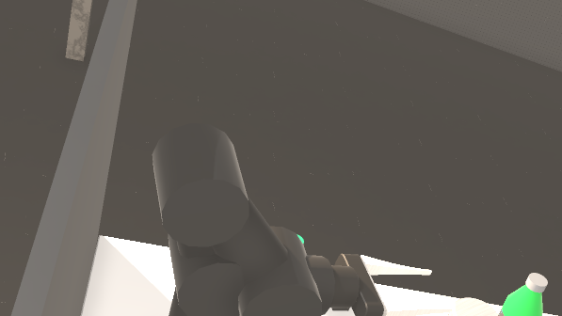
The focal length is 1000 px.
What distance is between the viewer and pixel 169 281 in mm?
1564

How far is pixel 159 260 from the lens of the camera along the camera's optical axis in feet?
5.244

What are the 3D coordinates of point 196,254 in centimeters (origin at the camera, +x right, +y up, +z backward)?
(-10.7, -12.2, -125.5)

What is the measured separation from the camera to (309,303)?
1.271 metres

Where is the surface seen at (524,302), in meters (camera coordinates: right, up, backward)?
(0.368, -0.218, -1.489)

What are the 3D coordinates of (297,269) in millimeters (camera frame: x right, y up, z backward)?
(22, -143, -1276)

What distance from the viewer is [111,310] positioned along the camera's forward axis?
1.483 metres

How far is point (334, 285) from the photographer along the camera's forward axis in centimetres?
131.4

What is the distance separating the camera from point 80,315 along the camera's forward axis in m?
1.519

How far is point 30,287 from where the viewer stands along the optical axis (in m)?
0.720

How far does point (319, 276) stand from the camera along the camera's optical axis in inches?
51.49

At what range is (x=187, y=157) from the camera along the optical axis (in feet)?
3.921
